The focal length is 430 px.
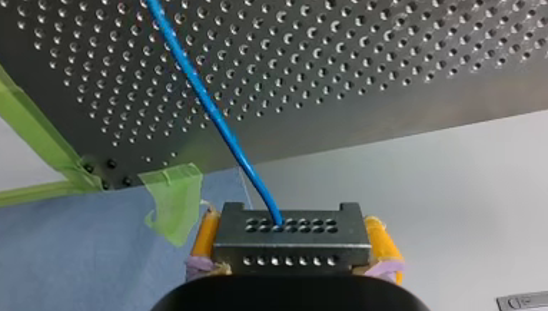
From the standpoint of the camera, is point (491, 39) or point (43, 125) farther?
point (43, 125)

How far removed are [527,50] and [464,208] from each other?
34.8 centimetres

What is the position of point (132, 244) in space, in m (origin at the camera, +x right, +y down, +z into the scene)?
(-0.220, 0.138, 0.674)

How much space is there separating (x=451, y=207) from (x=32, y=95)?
1.856 feet

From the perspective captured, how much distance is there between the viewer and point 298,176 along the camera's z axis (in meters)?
0.64

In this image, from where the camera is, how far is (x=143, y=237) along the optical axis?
26.42 inches

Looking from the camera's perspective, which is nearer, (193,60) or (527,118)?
(193,60)

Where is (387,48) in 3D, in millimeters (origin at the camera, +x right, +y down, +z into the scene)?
(96, -91, 366)

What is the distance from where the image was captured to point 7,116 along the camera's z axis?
1.450 ft

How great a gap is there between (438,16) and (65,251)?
24.16 inches

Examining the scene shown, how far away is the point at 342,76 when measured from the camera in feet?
1.27

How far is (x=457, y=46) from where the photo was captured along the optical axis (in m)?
0.36

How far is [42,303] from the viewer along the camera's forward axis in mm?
692

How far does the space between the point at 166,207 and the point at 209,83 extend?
182 mm

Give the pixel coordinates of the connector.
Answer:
(289, 230)

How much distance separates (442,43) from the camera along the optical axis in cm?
36.4

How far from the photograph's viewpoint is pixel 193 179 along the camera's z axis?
0.49 metres
